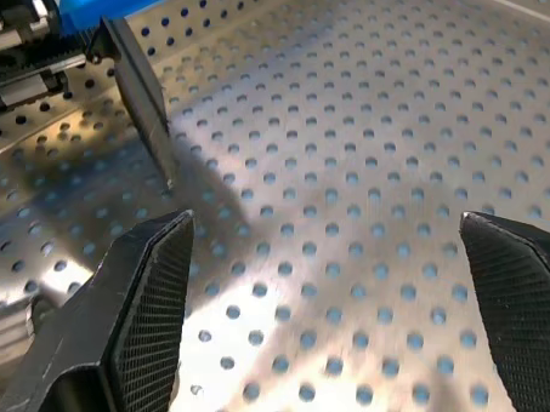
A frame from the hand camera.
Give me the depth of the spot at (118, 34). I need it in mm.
~224 mm.
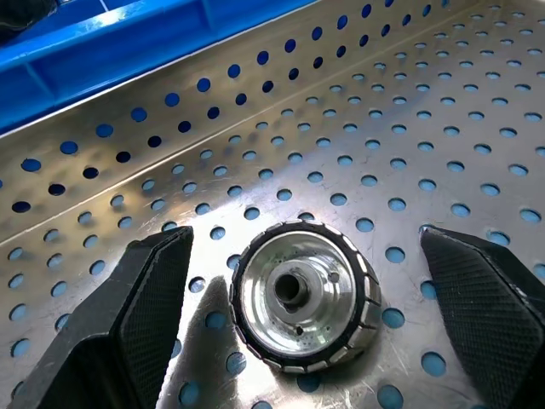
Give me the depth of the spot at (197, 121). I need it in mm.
~149 mm.
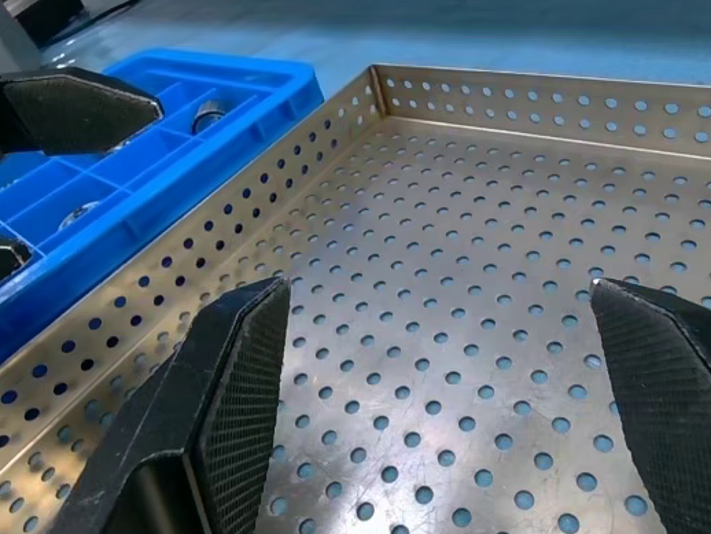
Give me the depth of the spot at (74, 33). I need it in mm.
~857 mm.
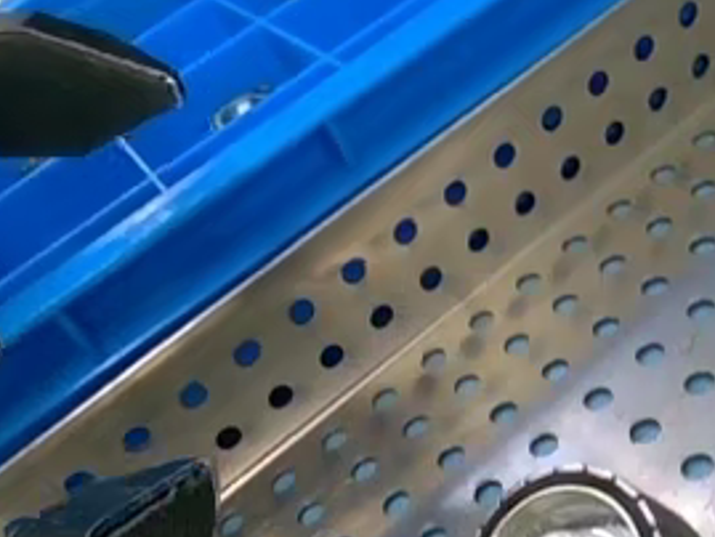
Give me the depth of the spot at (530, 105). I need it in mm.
~236 mm.
